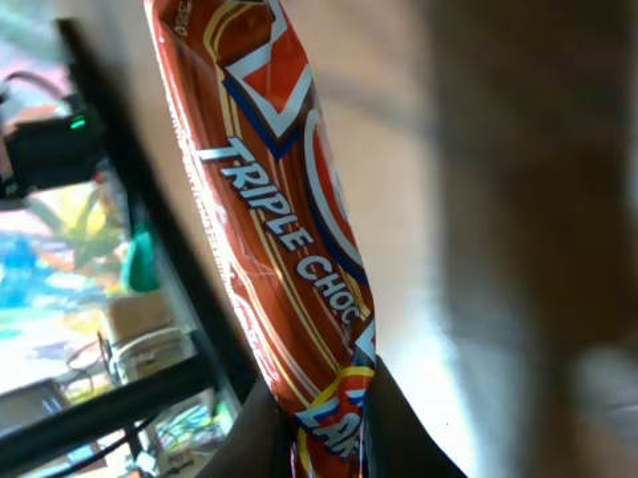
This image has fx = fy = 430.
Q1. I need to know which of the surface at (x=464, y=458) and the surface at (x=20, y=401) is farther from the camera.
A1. The surface at (x=20, y=401)

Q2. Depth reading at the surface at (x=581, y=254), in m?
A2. About 0.08 meters

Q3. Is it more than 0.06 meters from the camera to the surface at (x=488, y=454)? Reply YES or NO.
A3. YES

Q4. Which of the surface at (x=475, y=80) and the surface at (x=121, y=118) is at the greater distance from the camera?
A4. The surface at (x=121, y=118)

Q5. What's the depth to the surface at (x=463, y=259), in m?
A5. About 0.10 meters

